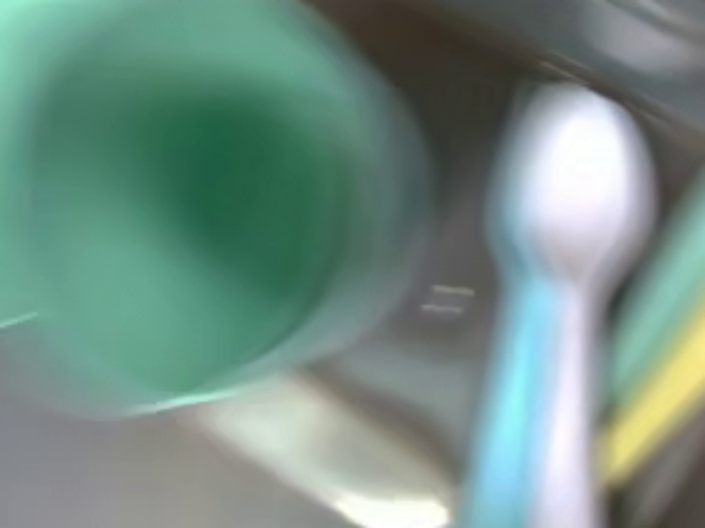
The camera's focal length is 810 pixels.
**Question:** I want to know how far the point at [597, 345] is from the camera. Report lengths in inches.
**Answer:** I'd estimate 9.4 in.

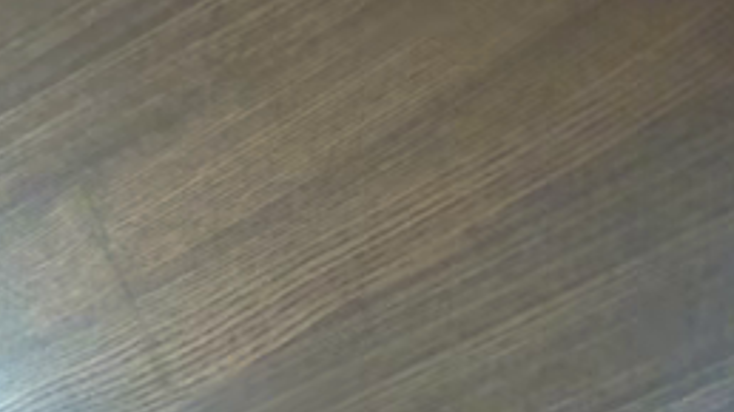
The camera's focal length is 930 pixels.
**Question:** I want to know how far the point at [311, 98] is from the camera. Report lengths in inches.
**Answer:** I'd estimate 15.0 in.

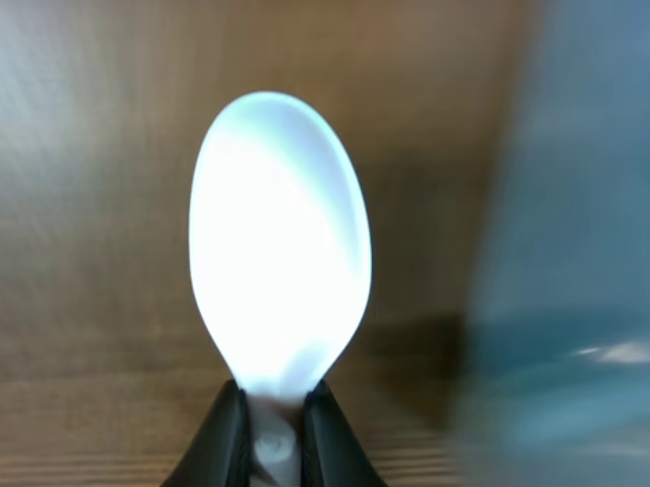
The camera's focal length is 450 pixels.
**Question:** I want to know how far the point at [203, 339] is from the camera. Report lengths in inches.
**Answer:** I'd estimate 5.9 in.

